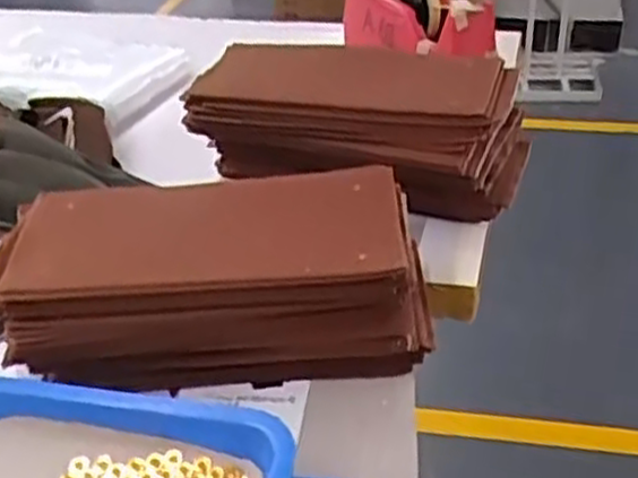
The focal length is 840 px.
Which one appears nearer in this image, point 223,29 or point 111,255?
point 111,255

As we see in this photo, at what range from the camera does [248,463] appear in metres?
0.471

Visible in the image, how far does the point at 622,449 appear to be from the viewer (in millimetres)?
1336

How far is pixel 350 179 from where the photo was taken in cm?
58.5

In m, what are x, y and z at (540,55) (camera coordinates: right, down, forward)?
(0.652, -0.541, 2.448)

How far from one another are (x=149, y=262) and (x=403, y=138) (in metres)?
0.220

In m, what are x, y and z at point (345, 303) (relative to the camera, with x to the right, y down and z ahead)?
(0.017, 0.041, 0.531)

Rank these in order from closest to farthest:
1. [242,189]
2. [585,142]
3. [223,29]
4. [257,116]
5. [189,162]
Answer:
[242,189]
[257,116]
[189,162]
[223,29]
[585,142]

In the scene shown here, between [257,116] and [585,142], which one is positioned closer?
[257,116]

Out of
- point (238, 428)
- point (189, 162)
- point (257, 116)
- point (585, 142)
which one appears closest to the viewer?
point (238, 428)

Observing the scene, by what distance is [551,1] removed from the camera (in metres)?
2.358

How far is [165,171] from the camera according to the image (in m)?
0.799

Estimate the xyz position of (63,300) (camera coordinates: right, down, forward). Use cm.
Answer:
(-15.5, 3.7, 52.4)

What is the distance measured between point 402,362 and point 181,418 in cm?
15.3

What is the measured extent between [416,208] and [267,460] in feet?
0.948

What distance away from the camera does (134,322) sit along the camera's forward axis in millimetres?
531

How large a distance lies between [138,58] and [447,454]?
2.669ft

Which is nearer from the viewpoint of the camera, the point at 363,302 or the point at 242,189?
the point at 363,302

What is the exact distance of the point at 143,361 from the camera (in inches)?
21.53

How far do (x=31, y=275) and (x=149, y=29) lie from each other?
610 millimetres

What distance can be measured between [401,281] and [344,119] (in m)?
0.185

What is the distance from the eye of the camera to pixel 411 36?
87.9 centimetres

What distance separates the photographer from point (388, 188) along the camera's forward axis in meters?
0.577
